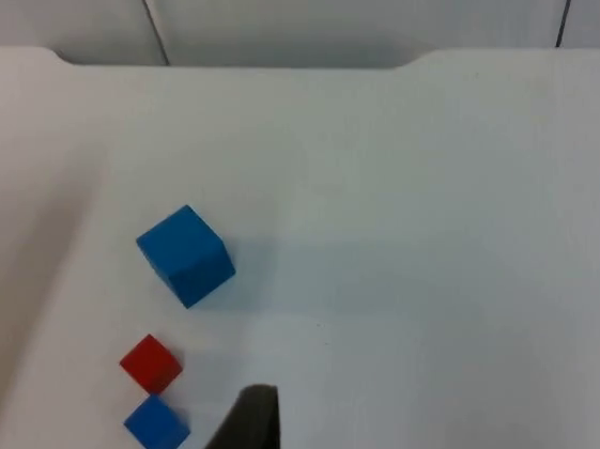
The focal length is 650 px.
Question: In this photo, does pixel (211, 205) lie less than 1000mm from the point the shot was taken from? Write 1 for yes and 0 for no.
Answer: 1

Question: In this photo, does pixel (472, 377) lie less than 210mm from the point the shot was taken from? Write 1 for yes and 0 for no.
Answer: 0

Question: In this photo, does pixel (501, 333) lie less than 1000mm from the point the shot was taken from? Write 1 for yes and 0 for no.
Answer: 1

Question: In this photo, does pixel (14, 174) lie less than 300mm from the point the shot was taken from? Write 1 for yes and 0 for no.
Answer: 0

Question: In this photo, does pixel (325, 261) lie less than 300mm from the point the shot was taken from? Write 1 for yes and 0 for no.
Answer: 0

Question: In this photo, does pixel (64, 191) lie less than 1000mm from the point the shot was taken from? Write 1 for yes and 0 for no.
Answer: 1

